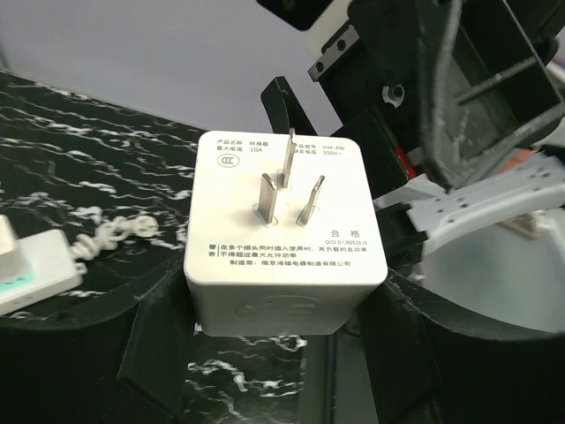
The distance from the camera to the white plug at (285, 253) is 4 inches.
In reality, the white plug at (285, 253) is 2 inches wide.
